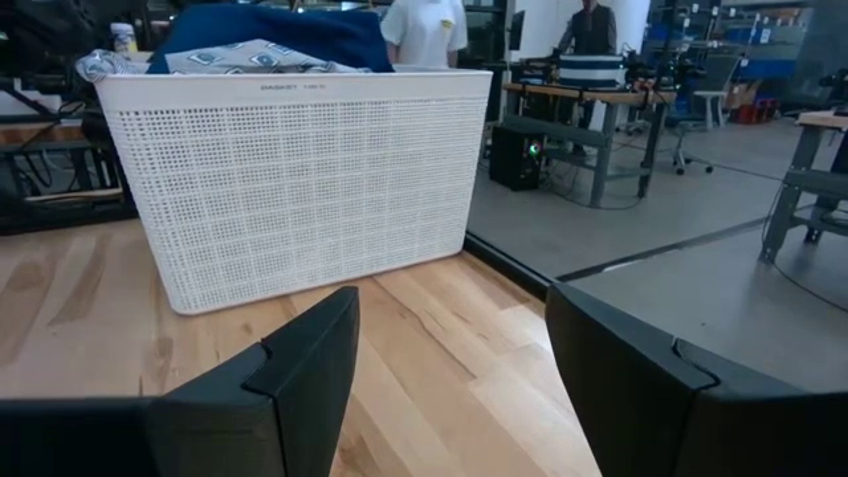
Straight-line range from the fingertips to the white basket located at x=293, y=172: 12.5 in.
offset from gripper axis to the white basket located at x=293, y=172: 5.0 in to the left, 1.0 in down.
